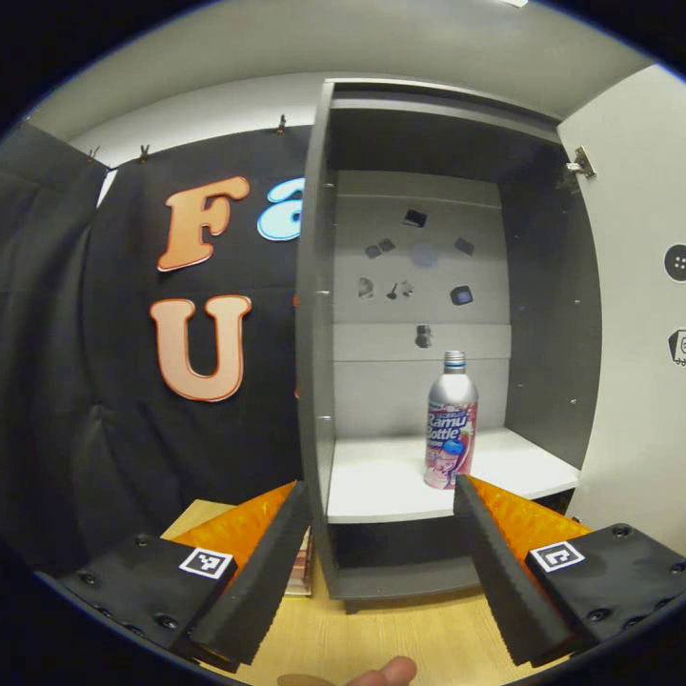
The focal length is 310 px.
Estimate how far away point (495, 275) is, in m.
0.602
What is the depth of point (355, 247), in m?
0.572
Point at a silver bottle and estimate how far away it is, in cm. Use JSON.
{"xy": [451, 419], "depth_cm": 35.4}
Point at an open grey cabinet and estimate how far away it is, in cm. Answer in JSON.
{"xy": [315, 381], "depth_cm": 29.2}
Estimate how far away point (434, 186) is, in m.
0.580
